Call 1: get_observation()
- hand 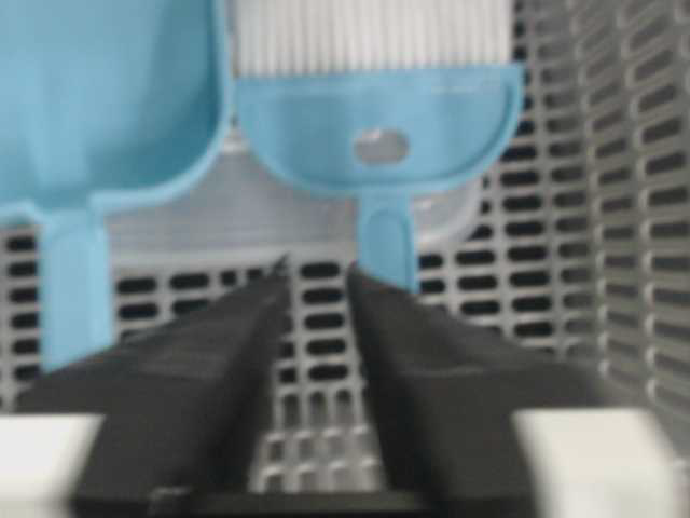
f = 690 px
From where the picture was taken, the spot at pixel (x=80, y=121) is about 315 mm away.
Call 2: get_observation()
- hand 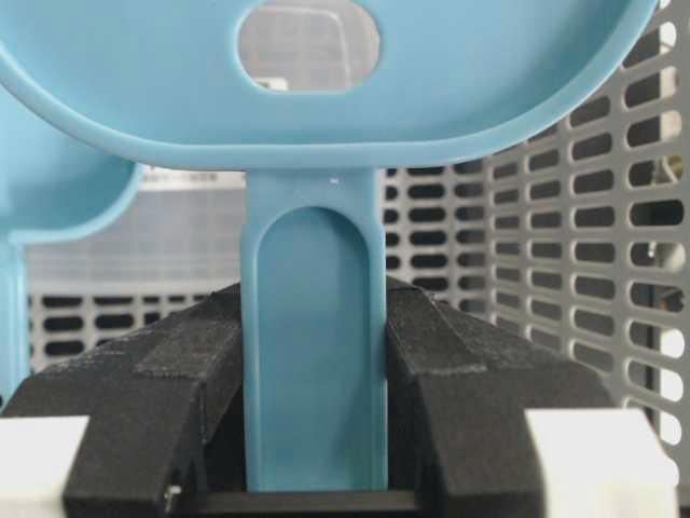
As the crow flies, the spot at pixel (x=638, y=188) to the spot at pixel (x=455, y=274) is 160 mm.
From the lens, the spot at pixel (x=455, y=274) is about 417 mm away.
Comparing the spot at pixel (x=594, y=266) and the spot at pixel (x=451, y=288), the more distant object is the spot at pixel (x=451, y=288).
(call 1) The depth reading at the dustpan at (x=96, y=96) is 318 mm.
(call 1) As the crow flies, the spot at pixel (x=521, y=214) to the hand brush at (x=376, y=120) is 115 mm.
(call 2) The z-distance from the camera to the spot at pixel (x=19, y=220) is 299 mm.
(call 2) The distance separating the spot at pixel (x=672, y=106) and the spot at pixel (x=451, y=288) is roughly 196 mm.
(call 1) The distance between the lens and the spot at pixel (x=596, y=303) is 370 mm.
